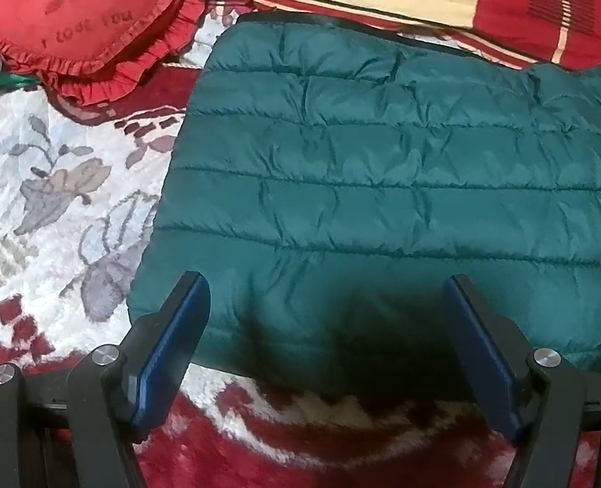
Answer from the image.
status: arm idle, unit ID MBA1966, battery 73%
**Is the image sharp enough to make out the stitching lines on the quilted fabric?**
Yes, the stitching lines are clearly visible.

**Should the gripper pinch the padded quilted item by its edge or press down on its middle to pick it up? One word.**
Edge

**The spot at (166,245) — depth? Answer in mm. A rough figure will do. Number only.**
197

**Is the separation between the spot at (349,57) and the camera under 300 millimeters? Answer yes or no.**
yes

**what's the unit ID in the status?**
The unit ID is MBA1966.

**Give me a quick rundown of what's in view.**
A green quilted item lies flat on a red and white floral blanket, with two dark gripper fingers in the foreground. A red ruffled cushion with writing on it is at the top left, and red and yellow patterned fabric is along the top.

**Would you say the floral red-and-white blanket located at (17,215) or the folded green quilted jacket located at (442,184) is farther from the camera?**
floral red-and-white blanket

